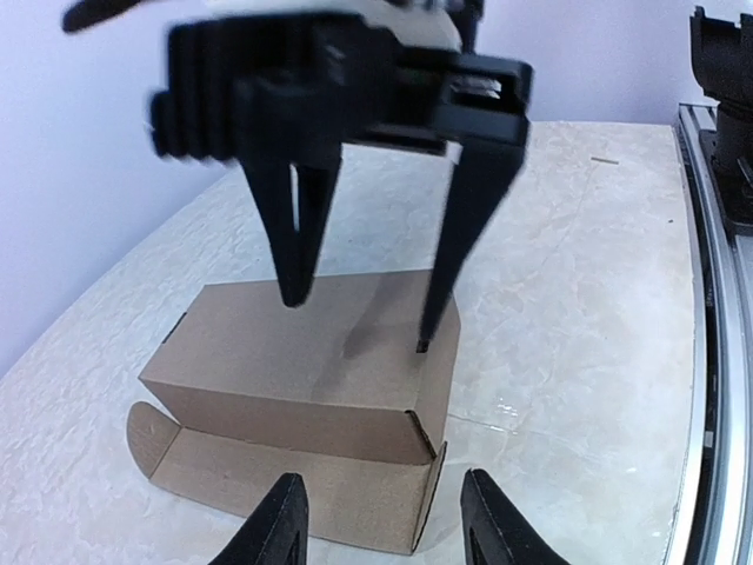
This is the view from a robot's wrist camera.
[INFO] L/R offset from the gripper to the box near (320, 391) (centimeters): 3 to the left
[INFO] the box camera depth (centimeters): 18
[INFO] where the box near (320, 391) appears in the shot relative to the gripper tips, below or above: above
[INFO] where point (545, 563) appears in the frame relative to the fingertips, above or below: below
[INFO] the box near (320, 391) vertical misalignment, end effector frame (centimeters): 4 down
